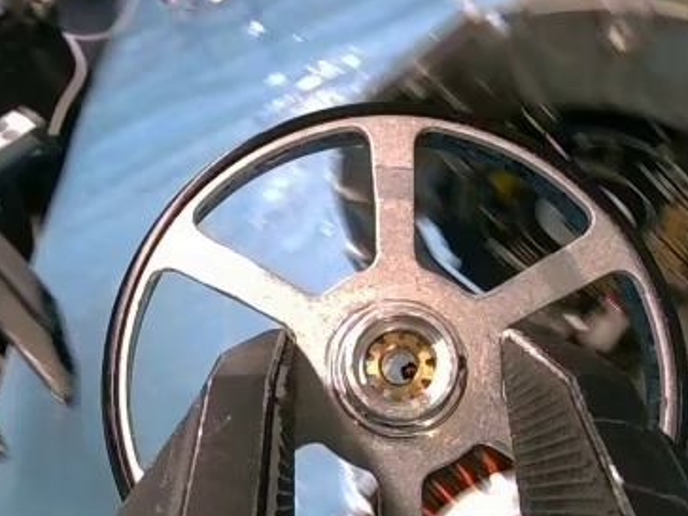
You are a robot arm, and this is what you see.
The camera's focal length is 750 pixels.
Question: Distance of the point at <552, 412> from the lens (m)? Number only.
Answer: 0.080

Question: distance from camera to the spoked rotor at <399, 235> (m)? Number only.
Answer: 0.100

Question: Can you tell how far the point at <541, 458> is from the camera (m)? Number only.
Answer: 0.081

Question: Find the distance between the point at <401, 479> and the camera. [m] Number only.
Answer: 0.094

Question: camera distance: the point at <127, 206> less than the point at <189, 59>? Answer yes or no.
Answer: yes

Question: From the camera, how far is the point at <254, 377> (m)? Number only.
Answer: 0.083

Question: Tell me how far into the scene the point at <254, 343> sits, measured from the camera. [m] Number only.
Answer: 0.091

